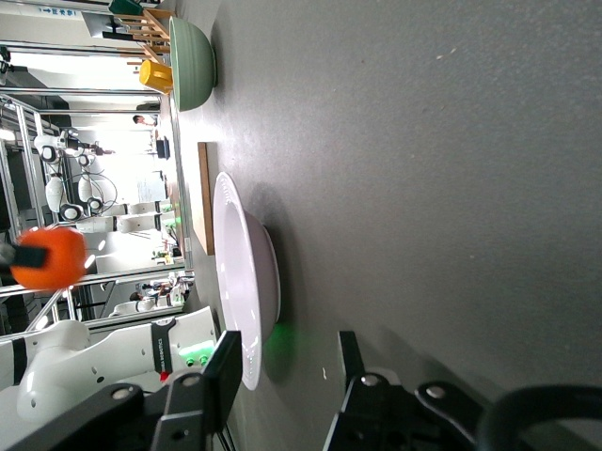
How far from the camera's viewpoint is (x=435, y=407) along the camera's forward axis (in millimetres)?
100

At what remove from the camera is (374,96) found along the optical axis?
6.64 inches

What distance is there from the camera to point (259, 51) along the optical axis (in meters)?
0.33

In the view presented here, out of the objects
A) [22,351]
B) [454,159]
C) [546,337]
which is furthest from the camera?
[22,351]

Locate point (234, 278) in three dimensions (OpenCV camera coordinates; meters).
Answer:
(-0.085, 0.063, 0.445)

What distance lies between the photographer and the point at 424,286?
0.15 m

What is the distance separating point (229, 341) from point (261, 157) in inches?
9.38

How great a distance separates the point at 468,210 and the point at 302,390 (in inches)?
9.75

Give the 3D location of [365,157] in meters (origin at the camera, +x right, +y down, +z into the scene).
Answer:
(0.031, -0.035, 0.182)

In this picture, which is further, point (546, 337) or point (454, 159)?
point (454, 159)

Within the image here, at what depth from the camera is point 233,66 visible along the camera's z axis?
42.8cm

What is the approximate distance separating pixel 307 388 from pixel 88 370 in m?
0.65

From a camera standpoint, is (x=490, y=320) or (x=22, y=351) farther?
(x=22, y=351)

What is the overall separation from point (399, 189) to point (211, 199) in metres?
0.61

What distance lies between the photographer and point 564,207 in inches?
3.79

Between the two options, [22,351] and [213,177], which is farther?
[22,351]

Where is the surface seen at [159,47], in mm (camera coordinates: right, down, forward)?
(-410, -510, 1024)

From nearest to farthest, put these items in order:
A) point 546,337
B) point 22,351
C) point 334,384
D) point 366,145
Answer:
point 546,337, point 366,145, point 334,384, point 22,351

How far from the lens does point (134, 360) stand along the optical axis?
79.8 centimetres

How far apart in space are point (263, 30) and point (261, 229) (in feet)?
0.57

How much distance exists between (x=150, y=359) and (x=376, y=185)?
2.649ft

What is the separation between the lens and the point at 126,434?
10.3cm

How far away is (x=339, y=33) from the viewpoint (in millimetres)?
193
